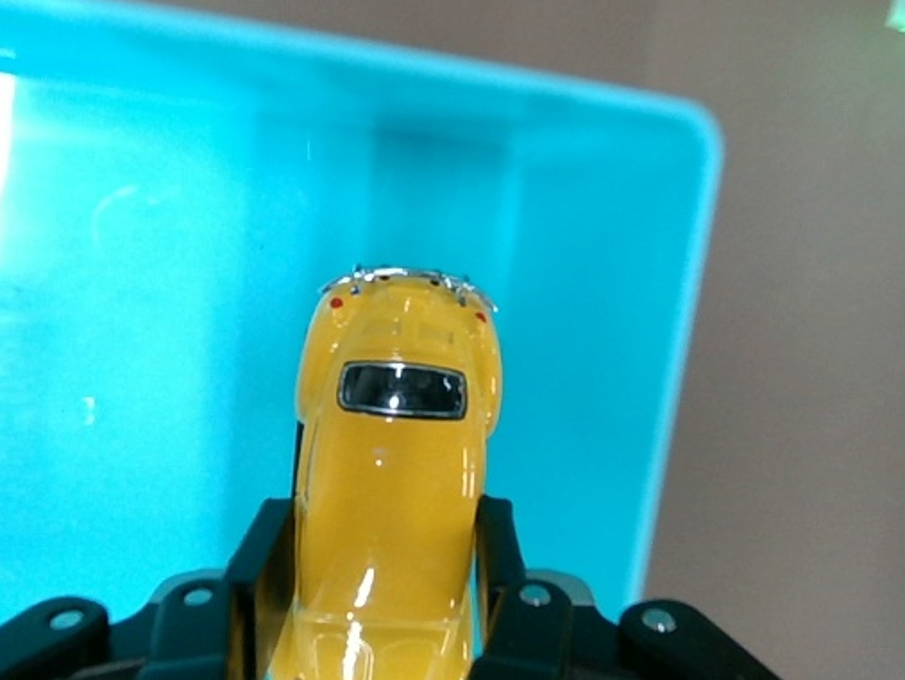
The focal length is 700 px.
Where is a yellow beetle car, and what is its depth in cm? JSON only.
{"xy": [399, 374], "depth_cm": 14.3}
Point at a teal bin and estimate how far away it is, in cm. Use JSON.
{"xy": [109, 195], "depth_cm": 22.5}
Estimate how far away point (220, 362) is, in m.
0.24
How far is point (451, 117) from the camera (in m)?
0.22
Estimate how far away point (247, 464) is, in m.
0.25
